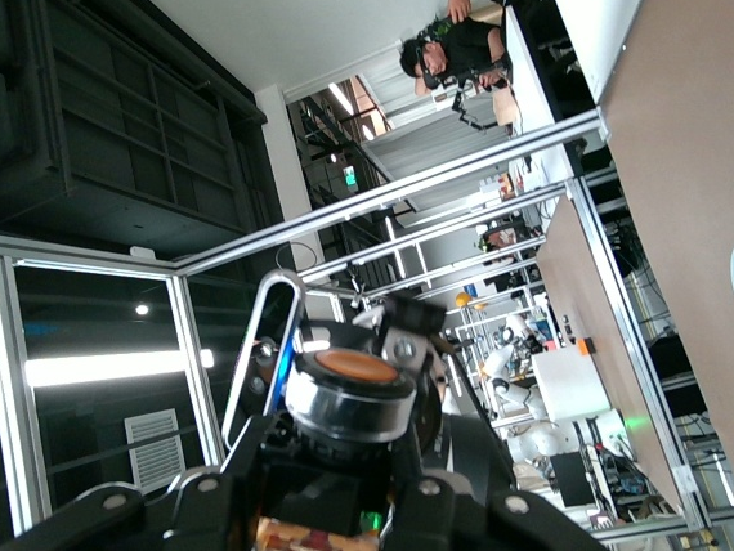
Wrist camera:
What's the depth to the switch at (350, 399)? No need to be exact. -> It's roughly 5 in from the lens.
Depth of the surface at (502, 529) from the viewer? No need to be exact. -> Close to 4 in.
Depth comparison between the surface at (303, 219) and the surface at (715, 251): which is farther? -> the surface at (303, 219)
From the camera's point of view, is the surface at (110, 265) more than 20 in away? -> yes
How far does the surface at (647, 209) lie from the point of view of this shot? No need to be exact. -> Approximately 39 in.
Tell me which of the surface at (726, 327) and the surface at (292, 457) sits nearer to the lens. -> It looks like the surface at (292, 457) is nearer.
